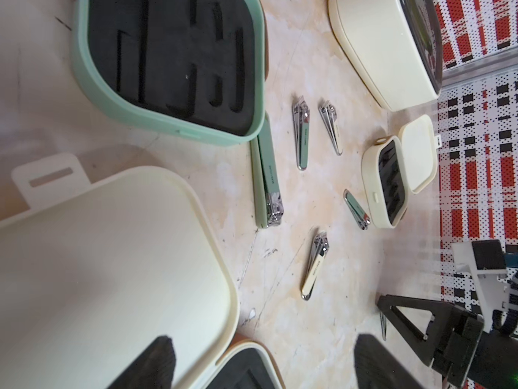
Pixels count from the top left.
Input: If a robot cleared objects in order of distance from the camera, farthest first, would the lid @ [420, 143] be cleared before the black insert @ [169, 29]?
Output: yes
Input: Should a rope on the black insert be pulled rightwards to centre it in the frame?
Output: yes
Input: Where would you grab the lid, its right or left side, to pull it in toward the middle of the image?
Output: left
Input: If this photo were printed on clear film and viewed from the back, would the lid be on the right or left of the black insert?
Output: left
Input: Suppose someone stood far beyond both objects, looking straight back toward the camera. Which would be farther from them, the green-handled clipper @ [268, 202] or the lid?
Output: the green-handled clipper
